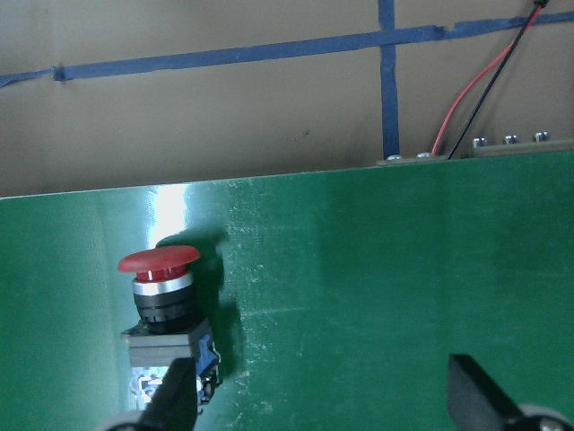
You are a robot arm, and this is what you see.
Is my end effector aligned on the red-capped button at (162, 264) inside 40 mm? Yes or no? no
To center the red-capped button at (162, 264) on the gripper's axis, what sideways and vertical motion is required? left: 75 mm, then up: 28 mm
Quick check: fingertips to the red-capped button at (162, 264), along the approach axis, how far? 51 mm
